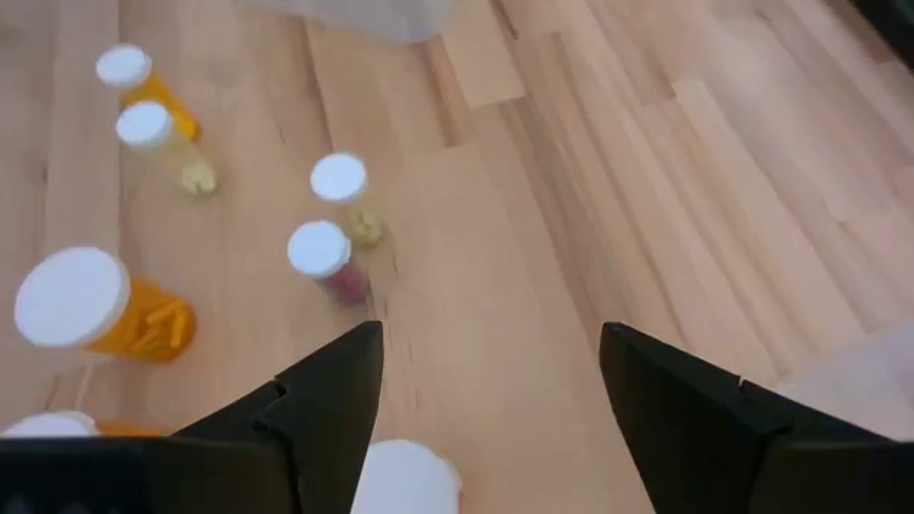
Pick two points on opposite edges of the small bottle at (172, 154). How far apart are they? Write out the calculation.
Actual size ≈ 6.6 cm
Opposite edges: (127, 108), (211, 193)
Size in pixels = sqrt((211 - 127)^2 + (193 - 108)^2) = 120 px
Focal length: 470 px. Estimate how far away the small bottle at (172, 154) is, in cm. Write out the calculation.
Distance = focal length * actual size / size in pixels = 470 * 6.6 / 120 = 25.9 cm
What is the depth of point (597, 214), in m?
0.280
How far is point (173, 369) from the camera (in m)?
0.253
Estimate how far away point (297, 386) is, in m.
0.071
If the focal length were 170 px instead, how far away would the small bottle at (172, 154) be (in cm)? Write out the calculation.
Distance = focal length * actual size / size in pixels = 170 * 6.6 / 120 = 9.3 cm
